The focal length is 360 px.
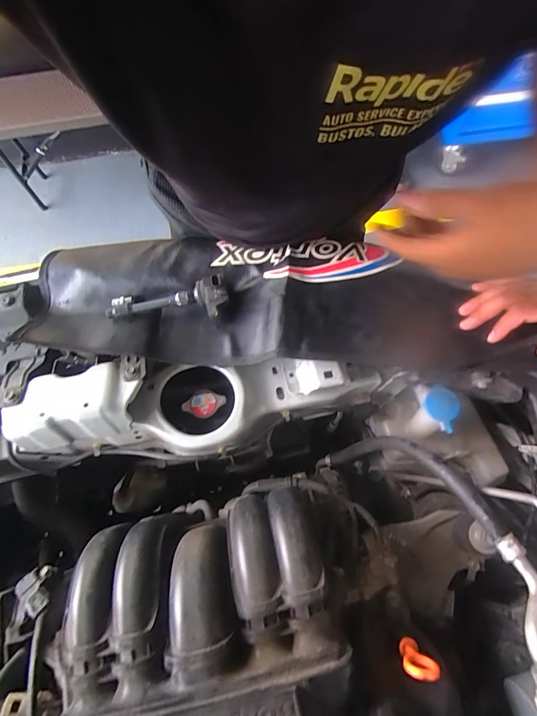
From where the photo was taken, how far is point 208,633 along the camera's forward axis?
12.93 inches

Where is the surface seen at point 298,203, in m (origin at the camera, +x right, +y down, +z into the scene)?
(0.031, -0.158, 0.362)

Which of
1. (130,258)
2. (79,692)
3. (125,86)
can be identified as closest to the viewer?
(125,86)

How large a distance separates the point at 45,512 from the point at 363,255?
2.123ft

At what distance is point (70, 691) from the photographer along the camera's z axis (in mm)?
329

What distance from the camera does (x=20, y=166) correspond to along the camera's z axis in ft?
4.937

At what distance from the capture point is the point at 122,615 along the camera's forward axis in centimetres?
33.9

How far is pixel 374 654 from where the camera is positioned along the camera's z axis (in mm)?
381

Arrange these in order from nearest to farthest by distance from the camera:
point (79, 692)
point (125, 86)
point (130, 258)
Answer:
point (125, 86), point (79, 692), point (130, 258)

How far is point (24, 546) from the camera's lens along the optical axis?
0.589m

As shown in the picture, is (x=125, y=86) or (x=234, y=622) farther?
(x=234, y=622)

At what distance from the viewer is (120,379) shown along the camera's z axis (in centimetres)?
47.2

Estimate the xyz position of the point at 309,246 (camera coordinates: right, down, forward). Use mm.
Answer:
(60, -162, 520)

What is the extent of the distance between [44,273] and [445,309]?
1.874 feet

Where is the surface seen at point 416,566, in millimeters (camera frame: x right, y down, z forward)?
(210, 297, 506)

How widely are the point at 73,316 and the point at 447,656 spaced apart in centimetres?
76.5

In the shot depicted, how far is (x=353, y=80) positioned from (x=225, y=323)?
351 mm

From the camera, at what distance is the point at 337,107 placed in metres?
0.224

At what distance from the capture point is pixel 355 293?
48.7 cm

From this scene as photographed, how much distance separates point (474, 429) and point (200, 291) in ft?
1.692

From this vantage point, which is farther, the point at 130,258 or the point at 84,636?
the point at 130,258

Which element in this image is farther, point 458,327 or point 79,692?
point 458,327

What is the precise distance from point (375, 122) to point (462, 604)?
67.9 centimetres
